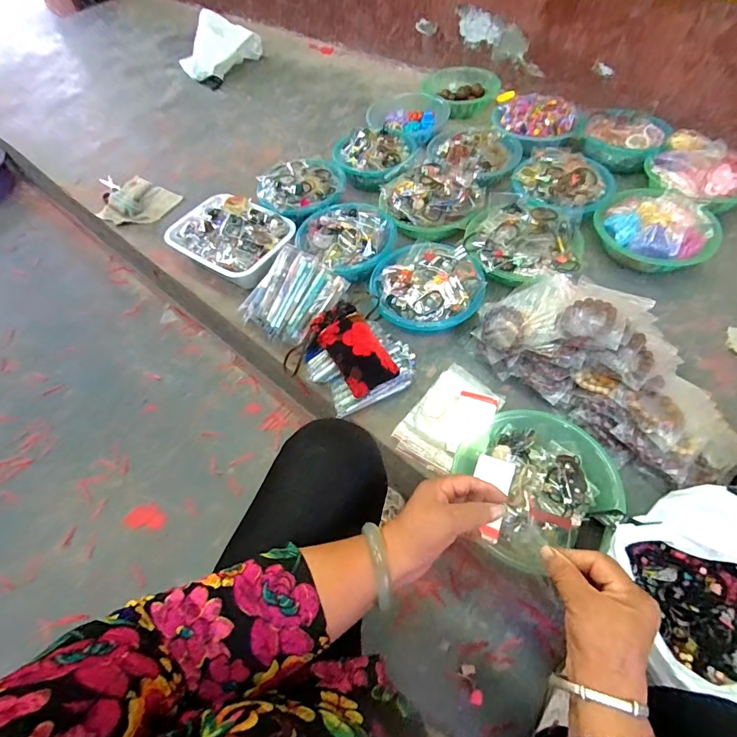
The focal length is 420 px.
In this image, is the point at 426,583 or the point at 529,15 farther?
the point at 529,15

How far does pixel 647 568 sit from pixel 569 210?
2.336ft

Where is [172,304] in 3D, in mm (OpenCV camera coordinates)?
(-571, -187, 1219)

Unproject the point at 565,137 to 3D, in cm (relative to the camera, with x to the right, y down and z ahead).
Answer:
(52.1, -61.1, 110.7)

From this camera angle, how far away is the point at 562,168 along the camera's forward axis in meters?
0.996

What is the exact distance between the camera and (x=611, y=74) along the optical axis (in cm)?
114.9

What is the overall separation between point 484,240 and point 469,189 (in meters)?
0.164

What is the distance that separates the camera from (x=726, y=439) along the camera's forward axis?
0.677 m

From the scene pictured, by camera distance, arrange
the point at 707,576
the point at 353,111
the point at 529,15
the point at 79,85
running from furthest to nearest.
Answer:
the point at 79,85
the point at 353,111
the point at 529,15
the point at 707,576

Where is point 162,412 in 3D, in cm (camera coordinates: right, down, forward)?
(-50.8, 10.9, 103.4)

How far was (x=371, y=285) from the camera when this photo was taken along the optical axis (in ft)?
2.808

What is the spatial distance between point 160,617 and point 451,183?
0.963m

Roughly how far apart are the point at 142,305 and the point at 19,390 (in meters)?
0.378

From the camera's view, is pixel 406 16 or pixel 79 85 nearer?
pixel 406 16

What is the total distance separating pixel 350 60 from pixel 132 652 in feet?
6.344

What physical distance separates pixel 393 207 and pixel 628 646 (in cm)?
89.2

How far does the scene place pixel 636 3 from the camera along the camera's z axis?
101.8 centimetres

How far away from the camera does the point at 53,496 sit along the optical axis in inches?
36.68

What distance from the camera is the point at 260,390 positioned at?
1.059 m

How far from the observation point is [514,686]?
0.686 meters

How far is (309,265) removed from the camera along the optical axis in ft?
2.694

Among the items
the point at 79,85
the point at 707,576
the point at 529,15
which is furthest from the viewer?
the point at 79,85

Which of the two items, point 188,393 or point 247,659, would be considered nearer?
point 247,659
